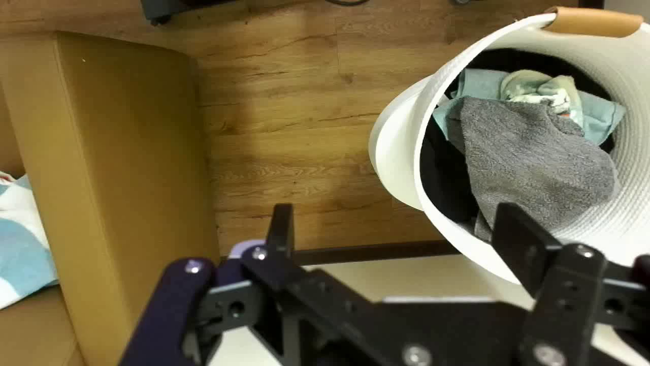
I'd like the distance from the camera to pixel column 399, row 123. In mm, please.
roughly 768 mm

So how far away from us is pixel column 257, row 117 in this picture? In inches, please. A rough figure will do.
roughly 50 in

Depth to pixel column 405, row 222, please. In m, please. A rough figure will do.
roughly 1.39 m

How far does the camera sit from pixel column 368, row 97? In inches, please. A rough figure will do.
roughly 50 in

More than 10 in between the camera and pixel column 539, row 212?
yes

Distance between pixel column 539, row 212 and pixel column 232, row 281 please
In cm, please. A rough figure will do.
roughly 63 cm

